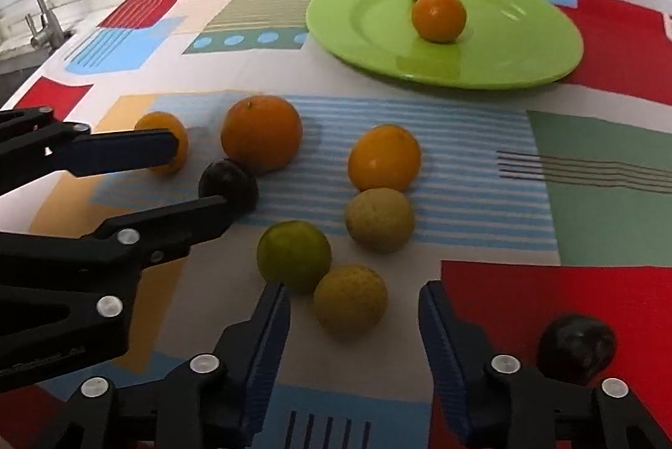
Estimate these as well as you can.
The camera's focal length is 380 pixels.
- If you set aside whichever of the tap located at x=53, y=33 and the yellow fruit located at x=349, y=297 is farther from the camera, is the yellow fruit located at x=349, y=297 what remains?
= yes
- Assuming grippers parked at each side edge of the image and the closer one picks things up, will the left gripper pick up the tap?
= yes
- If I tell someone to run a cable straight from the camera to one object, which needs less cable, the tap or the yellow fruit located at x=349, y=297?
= the yellow fruit
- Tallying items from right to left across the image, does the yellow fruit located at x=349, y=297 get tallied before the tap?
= yes
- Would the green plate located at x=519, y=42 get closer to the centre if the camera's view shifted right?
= yes
